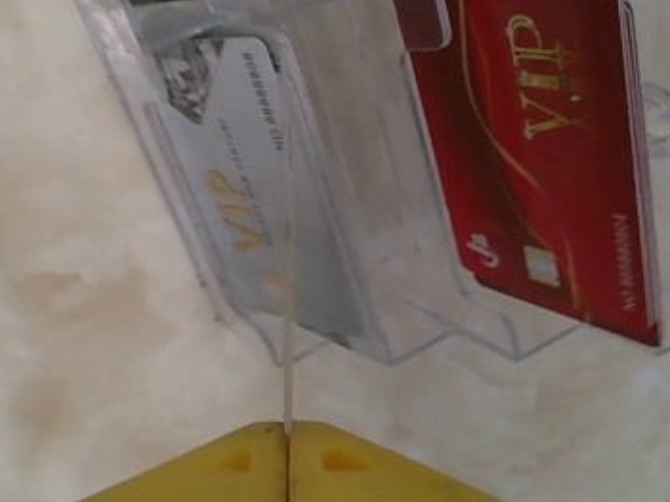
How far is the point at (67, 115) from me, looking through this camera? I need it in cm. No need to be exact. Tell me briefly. In this image, the depth of the point at (67, 115) is roughly 19 cm.
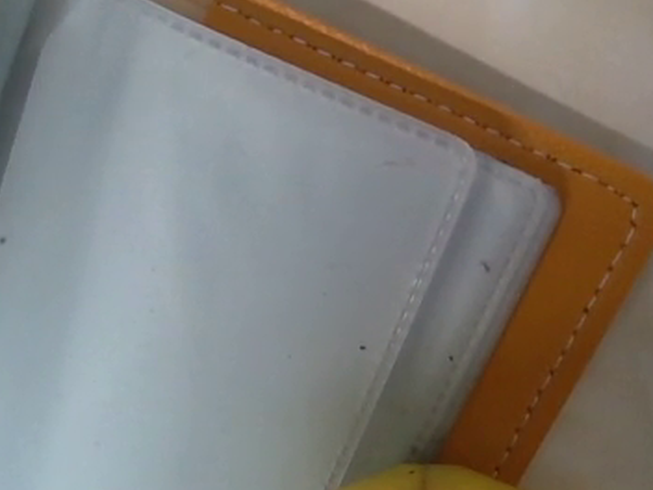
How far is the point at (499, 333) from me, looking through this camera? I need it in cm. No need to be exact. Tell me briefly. In this image, the depth of the point at (499, 333) is roughly 9 cm.
